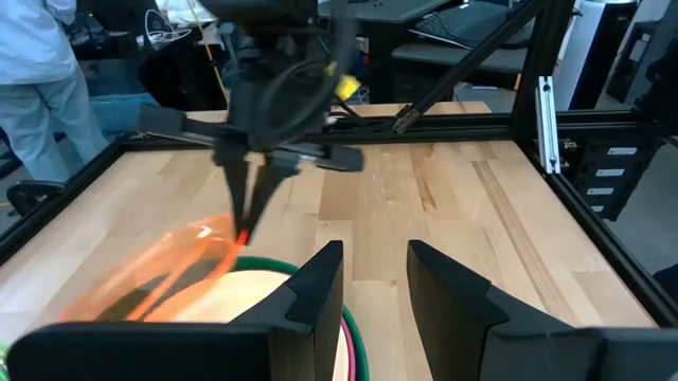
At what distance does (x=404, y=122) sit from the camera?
594 mm

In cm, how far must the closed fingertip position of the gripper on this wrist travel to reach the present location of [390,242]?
31.5

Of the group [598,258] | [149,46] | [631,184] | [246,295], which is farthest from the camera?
[149,46]

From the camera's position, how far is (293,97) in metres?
0.225

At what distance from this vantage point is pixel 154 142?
2.103ft

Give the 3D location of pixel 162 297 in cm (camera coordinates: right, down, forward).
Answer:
(-17.1, 9.9, 32.5)

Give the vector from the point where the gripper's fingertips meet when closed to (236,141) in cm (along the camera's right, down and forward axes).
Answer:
(-9.2, -6.0, 15.8)

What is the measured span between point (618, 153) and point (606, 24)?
930 millimetres

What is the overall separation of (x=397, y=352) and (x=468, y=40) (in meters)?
0.771

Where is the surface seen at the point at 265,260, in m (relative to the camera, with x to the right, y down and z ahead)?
(-0.078, 0.068, 0.350)

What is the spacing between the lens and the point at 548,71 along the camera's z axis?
525 mm

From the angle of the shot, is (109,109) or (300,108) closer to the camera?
(300,108)

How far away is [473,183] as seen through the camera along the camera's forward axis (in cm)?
50.7

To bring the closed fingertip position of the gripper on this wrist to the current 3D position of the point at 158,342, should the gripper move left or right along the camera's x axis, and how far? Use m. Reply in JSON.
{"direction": "left", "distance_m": 0.029}

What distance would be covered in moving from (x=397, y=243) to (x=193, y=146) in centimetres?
43.6

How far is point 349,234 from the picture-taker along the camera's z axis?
43.4 centimetres

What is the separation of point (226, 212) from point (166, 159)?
0.218 m

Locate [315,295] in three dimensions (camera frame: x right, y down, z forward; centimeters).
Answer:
(-0.5, 2.0, 6.8)

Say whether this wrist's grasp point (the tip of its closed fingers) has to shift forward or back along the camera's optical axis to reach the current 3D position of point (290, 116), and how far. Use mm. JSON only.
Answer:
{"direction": "forward", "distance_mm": 114}

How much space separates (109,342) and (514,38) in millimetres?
946

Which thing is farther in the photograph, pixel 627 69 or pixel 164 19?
pixel 627 69

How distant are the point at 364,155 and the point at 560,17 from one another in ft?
1.122

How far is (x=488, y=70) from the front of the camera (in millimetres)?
763

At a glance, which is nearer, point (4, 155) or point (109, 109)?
point (4, 155)

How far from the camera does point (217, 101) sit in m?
2.355

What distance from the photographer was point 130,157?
62.7 cm

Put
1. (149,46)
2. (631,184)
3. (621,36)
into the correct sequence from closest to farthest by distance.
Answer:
(631,184) → (621,36) → (149,46)
